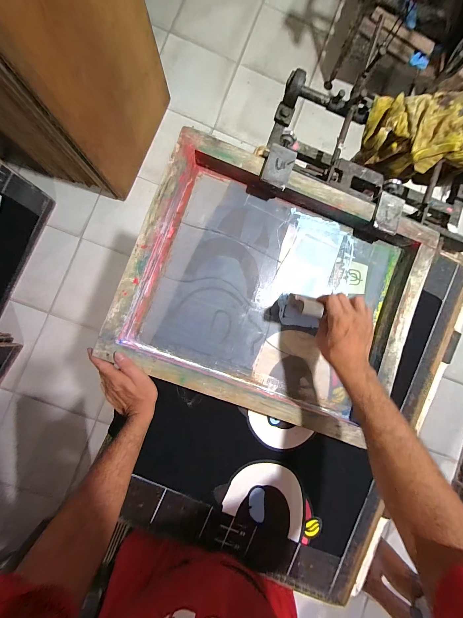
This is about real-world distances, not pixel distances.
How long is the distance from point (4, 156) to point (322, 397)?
5.711 ft

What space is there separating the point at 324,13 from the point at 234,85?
0.719m

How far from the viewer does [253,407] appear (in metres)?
0.470

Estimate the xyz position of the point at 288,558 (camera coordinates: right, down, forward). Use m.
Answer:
(0.118, 0.515, 0.507)

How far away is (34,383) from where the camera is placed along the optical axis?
46.71 inches

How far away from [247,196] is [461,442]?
5.886 feet

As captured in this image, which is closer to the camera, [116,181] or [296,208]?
[296,208]

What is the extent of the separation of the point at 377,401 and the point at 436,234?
1.319 ft

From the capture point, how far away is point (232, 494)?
19.70 inches

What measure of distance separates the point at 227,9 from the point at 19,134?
1.353m

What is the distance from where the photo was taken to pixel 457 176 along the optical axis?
61.3cm

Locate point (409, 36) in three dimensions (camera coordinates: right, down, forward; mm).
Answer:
(837, -1284, 1158)

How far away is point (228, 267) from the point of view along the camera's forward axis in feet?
1.692

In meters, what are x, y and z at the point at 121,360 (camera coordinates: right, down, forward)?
(-0.198, 0.092, 0.440)

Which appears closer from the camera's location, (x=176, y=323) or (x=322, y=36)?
(x=176, y=323)

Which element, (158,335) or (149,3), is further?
(149,3)

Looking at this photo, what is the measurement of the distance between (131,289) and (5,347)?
1.109 m

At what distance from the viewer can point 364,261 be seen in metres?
0.544

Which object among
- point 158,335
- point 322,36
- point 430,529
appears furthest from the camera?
point 322,36

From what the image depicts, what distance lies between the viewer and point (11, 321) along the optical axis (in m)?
1.223

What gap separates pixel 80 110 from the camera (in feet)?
2.773

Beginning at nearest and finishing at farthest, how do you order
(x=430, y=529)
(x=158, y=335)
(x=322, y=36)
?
(x=430, y=529)
(x=158, y=335)
(x=322, y=36)

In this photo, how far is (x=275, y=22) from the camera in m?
1.390
